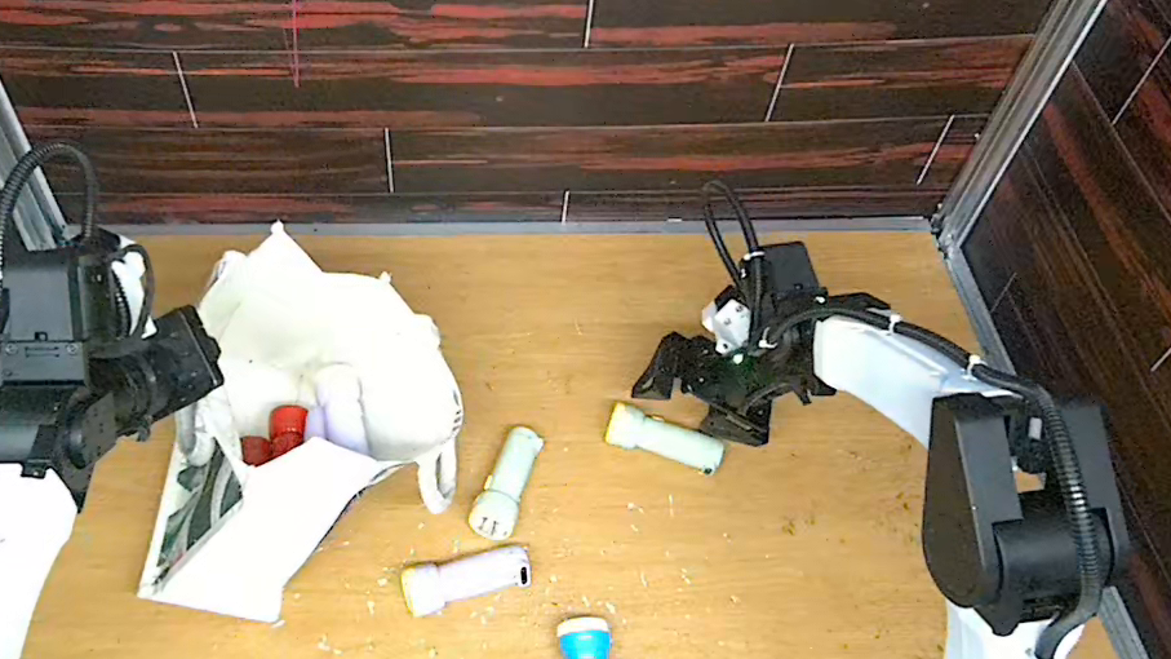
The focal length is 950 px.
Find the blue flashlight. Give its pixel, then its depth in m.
(588, 657), 0.848 m
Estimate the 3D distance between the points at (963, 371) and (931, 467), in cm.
7.4
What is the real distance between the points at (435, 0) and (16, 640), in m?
0.743
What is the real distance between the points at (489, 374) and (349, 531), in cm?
23.8
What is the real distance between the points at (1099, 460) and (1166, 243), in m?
0.449
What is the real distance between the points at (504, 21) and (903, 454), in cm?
62.7
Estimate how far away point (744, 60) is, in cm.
103.7
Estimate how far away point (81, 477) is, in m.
0.543
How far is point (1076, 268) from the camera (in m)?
1.010
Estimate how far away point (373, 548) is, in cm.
94.6
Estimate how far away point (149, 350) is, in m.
0.675
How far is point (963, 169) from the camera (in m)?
1.172
